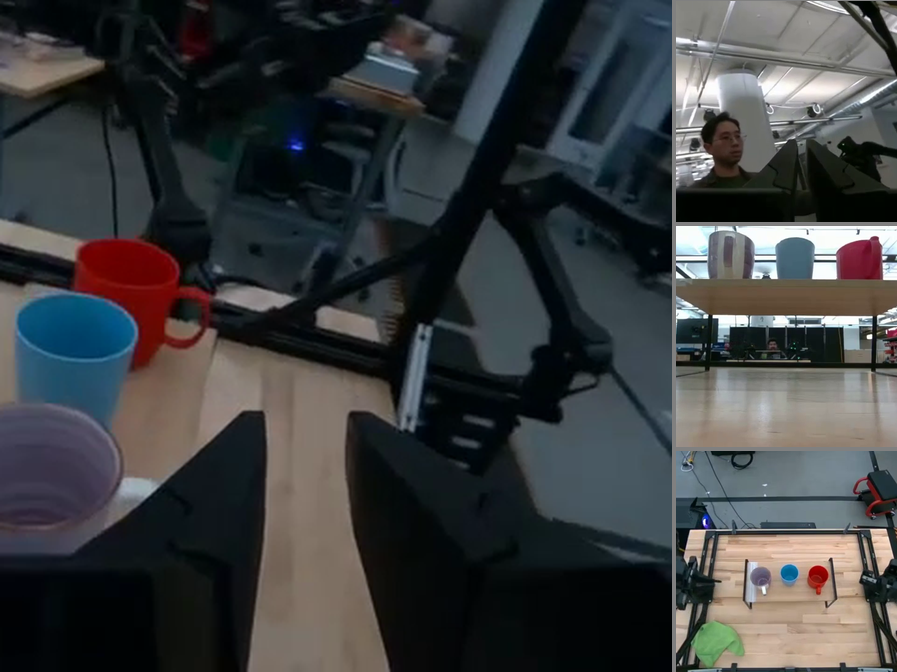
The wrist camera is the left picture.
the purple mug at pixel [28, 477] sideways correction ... left: 5 in
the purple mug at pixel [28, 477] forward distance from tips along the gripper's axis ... 7 in
